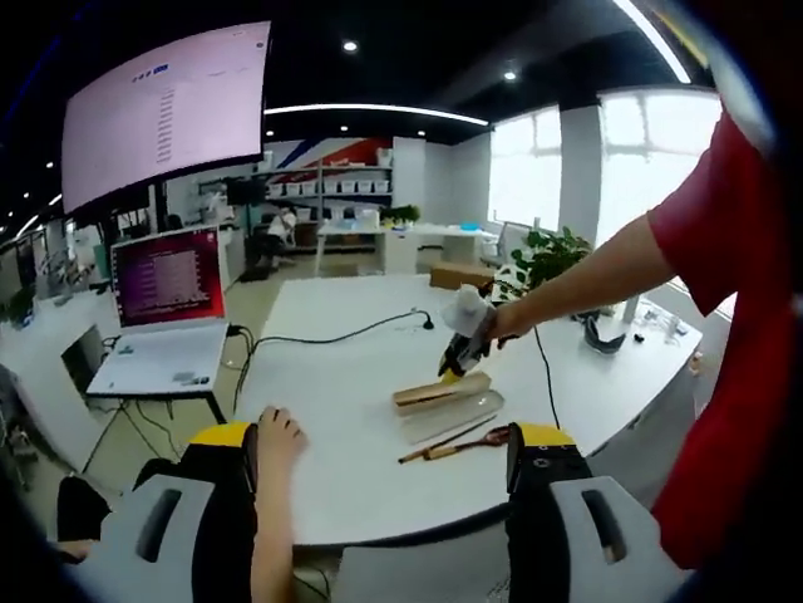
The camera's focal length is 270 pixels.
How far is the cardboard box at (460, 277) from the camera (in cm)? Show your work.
True size ≈ 27.5 cm
Opposite edges: (430, 274), (489, 280)
Size in the image = √((489 − 430)² + (280 − 274)²) = 59 px
Depth = focal length × true size / size in the image = 270 × 27.5 / 59 = 125.8 cm
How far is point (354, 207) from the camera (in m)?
5.564
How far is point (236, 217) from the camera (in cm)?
378.8
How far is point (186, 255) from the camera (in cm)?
48.9
